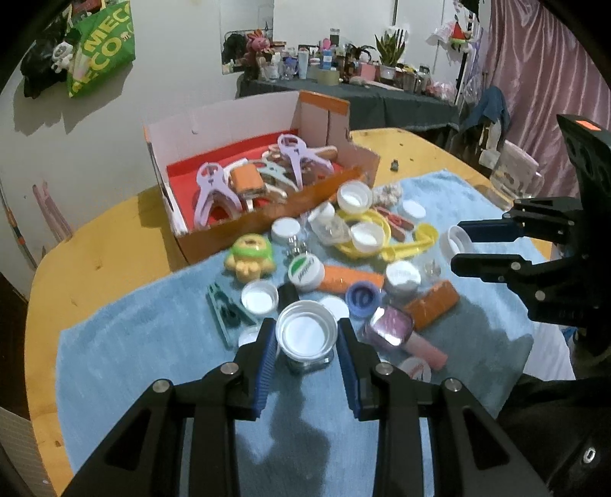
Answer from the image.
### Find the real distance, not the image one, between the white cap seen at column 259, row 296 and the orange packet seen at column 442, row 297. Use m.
approximately 0.173m

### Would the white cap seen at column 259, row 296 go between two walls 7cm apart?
yes

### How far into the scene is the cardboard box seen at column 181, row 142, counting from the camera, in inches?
approximately 11.5in

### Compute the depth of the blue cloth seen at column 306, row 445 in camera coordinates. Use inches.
approximately 5.2in

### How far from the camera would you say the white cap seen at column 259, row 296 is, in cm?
approximately 19.5cm

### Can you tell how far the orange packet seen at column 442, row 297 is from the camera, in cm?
approximately 20.1cm

